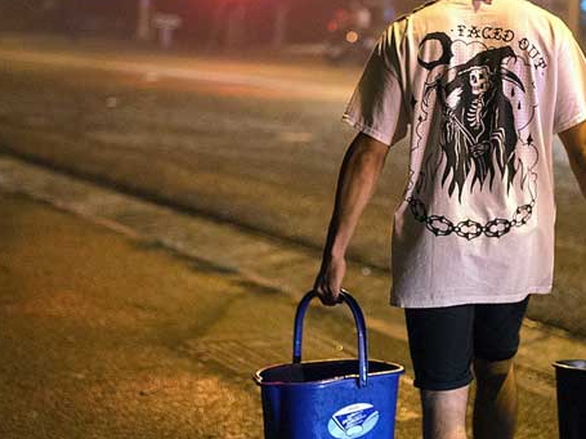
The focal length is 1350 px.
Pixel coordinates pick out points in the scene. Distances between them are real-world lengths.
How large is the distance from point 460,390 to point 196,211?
6799 mm

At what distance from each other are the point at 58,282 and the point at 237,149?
6501 mm

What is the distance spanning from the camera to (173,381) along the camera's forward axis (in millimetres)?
5698

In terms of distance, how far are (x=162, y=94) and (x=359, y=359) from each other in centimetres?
1851

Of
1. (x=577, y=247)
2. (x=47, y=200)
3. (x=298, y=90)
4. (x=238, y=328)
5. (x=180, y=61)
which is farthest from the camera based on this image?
(x=180, y=61)

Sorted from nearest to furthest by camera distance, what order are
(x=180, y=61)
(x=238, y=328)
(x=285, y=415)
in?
1. (x=285, y=415)
2. (x=238, y=328)
3. (x=180, y=61)

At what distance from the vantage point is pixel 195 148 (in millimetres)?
14159

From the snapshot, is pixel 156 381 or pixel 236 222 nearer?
pixel 156 381

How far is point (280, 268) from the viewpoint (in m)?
8.24

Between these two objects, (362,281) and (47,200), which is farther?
(47,200)

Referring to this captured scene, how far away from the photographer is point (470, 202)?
3.37 m

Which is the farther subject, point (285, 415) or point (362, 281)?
point (362, 281)

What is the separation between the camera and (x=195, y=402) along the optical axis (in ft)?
17.7

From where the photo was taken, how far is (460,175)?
11.1 feet

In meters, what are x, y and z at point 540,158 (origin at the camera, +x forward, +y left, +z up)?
(3.45, -0.64, 0.16)

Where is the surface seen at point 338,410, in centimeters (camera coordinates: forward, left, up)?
(333, -11, -47)

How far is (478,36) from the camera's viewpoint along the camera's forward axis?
3346 millimetres

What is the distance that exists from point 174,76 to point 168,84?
7.56 feet

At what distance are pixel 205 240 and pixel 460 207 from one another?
5.83 meters

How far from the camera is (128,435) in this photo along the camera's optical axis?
4988 mm

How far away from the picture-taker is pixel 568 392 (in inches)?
138

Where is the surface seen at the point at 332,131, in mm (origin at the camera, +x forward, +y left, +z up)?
(16024, -476, 1038)

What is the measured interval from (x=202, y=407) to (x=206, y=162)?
25.4 feet
